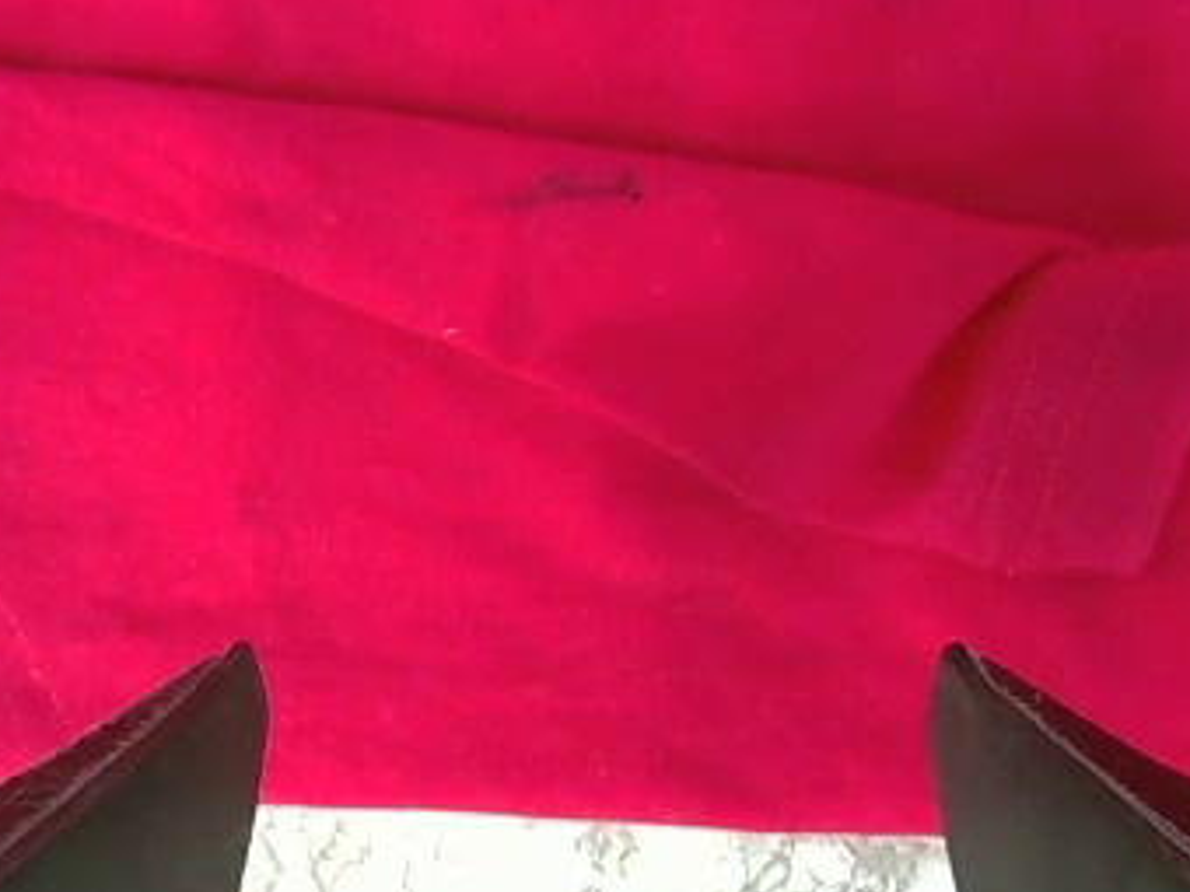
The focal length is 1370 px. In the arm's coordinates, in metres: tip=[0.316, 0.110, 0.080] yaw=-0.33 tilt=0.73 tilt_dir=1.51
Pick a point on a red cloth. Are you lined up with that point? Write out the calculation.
Red cloth: pixel (621, 201)
Going straight down, the gripper lands at: (691, 568)
Error right in the image ≈ -0.010 m
Error up in the image ≈ 0.055 m
Image right, in the arm's axes = (cos(yaw), sin(yaw)) = (cos(-0.33), sin(-0.33)) = (0.946, -0.324)
Image up, in the arm's axes = (-sin(yaw), cos(yaw)) = (0.324, 0.946)
Move = error right × image right + error up × image up = -0.010 × (0.946, -0.324) + 0.055 × (0.324, 0.946) = (0.008, 0.055) m
New position = tip + move = (0.316, 0.110) + (0.008, 0.055) = (0.324, 0.165) m
Length of the move = √(0.008² + 0.055²) = 0.056 m
Lined up (within 0.02 m)? 0.056 ≥ 0.02, so no
